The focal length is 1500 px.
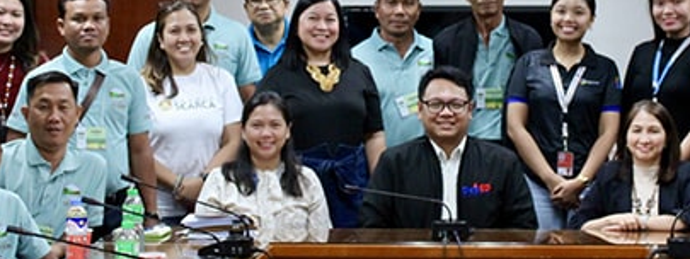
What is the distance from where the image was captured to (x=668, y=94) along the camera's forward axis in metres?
5.40

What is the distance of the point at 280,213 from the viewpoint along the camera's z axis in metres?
4.74

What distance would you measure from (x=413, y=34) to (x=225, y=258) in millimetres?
1860

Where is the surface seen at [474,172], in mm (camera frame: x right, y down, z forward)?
(425, 142, 4937)

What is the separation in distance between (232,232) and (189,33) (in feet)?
3.43

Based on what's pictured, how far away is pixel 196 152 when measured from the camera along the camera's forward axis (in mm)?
5236

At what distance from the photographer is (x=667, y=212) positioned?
4.81m

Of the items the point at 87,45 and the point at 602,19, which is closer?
the point at 87,45

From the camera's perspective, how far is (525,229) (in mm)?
4927

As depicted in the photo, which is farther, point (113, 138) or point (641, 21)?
point (641, 21)

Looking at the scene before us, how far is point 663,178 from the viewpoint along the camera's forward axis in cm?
482

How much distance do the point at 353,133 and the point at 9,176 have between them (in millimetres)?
1272

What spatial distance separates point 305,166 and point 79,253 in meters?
1.30

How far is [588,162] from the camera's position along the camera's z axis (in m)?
5.33

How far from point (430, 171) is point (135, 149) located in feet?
3.25

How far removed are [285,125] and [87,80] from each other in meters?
0.71

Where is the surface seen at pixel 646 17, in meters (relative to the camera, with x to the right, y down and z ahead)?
(1.60, -0.59, 7.93)

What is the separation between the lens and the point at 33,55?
5.32 meters

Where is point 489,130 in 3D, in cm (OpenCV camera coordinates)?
(55, 0, 571)

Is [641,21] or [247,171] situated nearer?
[247,171]

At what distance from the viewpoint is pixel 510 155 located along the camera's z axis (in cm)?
496
